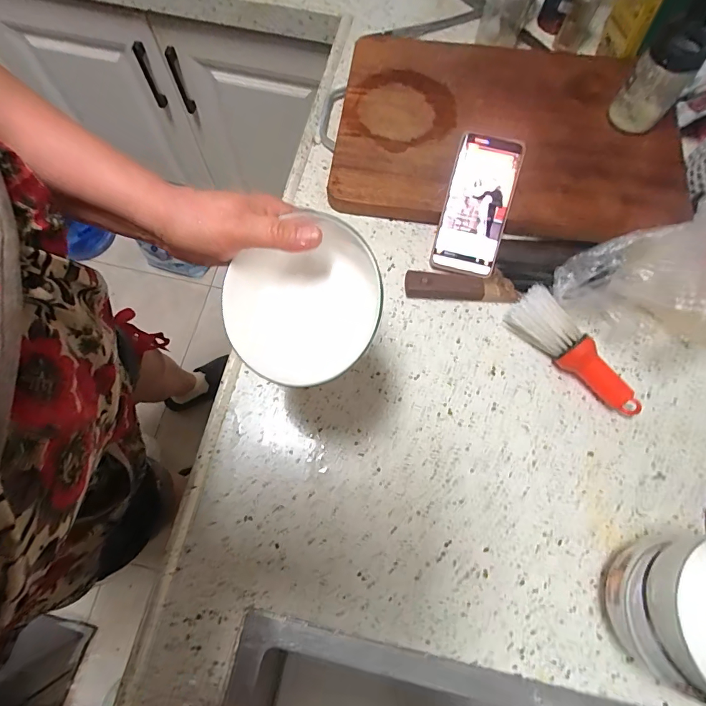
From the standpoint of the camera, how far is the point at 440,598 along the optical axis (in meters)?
0.395

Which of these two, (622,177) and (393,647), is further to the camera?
(622,177)

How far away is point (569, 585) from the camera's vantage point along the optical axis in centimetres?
40.4

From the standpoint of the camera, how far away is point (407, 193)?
1.644 feet

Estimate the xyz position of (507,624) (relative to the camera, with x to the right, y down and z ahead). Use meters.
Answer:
(0.144, 0.252, 0.392)

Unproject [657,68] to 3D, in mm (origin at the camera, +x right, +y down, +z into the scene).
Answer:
(343, -320, 460)

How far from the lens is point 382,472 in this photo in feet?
1.398

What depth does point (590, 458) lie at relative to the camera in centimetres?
44.1

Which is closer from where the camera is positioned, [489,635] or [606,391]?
[489,635]

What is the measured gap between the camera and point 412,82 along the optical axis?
54.8 centimetres

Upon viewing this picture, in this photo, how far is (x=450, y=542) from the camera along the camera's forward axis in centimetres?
41.0

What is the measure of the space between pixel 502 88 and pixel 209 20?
1.617 ft

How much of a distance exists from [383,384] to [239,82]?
0.706 metres

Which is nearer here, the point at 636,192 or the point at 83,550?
the point at 83,550

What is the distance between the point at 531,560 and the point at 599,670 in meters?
0.102

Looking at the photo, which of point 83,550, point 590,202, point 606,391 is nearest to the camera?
point 83,550

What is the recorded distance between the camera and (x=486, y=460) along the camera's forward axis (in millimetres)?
434

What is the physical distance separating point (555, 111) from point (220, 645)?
2.344 feet

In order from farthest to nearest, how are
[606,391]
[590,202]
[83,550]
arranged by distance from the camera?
[590,202], [606,391], [83,550]

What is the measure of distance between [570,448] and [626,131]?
415 millimetres

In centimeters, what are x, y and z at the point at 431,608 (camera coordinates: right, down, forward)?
(7.4, 23.8, 39.3)

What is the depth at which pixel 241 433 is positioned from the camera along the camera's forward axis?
0.435 metres

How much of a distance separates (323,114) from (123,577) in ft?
3.679
